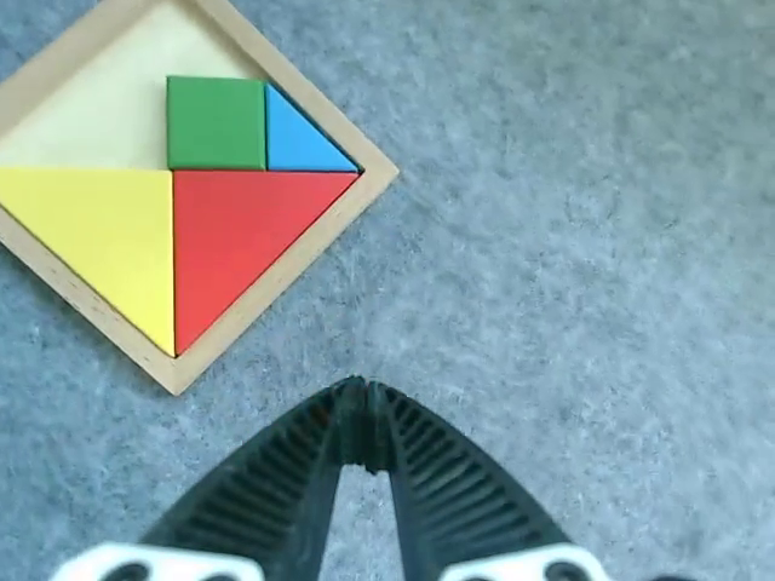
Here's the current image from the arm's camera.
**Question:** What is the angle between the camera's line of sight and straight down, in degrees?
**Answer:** 11

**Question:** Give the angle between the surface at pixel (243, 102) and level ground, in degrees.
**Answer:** 1

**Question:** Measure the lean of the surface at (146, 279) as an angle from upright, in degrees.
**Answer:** 88

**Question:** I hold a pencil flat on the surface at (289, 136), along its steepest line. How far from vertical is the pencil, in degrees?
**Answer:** 88

